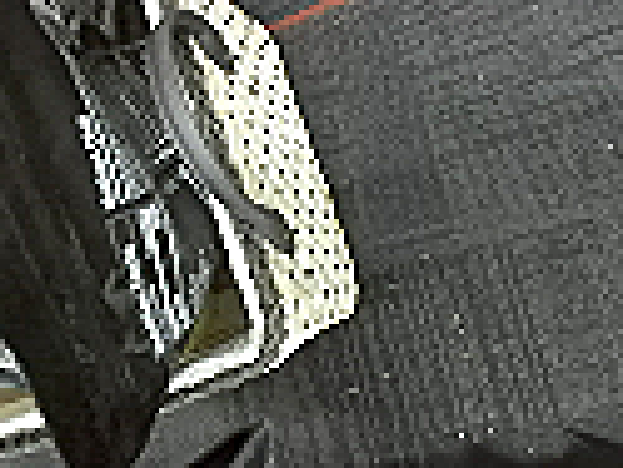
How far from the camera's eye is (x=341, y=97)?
40.0cm

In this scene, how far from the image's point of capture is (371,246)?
0.392 m

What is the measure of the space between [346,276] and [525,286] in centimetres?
14.8

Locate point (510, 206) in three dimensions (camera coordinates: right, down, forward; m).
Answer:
(0.165, -0.023, 0.350)

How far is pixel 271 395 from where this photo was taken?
0.428 metres

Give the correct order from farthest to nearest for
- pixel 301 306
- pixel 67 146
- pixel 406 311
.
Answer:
pixel 406 311 > pixel 301 306 > pixel 67 146

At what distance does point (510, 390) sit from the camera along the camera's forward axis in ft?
1.162

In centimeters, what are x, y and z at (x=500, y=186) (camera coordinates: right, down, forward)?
(15.7, -3.9, 35.2)

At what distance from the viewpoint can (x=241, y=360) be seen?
0.240 metres

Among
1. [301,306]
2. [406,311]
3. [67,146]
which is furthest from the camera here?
[406,311]

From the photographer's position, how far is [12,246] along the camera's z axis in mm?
158

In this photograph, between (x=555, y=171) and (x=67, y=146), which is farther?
(x=555, y=171)

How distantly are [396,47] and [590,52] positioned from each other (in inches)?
6.07

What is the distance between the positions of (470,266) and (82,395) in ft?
0.960

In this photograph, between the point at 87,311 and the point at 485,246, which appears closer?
the point at 87,311

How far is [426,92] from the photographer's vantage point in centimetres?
37.3

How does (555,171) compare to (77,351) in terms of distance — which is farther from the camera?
(555,171)

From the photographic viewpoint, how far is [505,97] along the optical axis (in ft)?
1.147

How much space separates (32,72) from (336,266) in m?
0.244

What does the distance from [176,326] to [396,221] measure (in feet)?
0.691

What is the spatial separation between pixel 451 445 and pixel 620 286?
19.4 cm

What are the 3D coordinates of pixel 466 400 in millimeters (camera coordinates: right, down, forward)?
(134, 144, 366)

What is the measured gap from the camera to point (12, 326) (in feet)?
0.523
